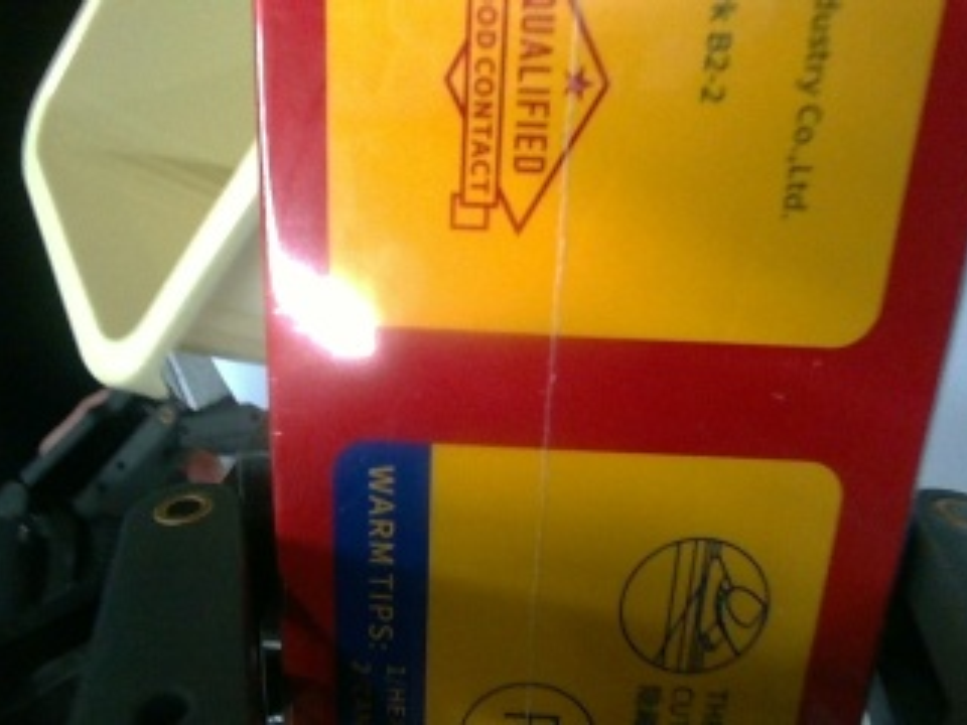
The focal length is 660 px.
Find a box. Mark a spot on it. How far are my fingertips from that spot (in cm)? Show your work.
Where the fingertips would meet: at (516, 400), depth ≈ 11.2 cm
Box: at (611, 364), depth ≈ 6.1 cm
Forward = object depth − fingertip depth = 6.1 − 11.2 = -5.1 cm
Right of the fingertips ≈ 0.5 cm
Down from the fingertips ≈ -0.6 cm
Straight-line distance = √(forward² + right² + down²) = √((-5.1)² + 0.5² + (-0.6)²) = 5.2 cm
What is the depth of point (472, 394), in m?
0.062
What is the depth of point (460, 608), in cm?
6.8
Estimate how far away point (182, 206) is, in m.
0.315
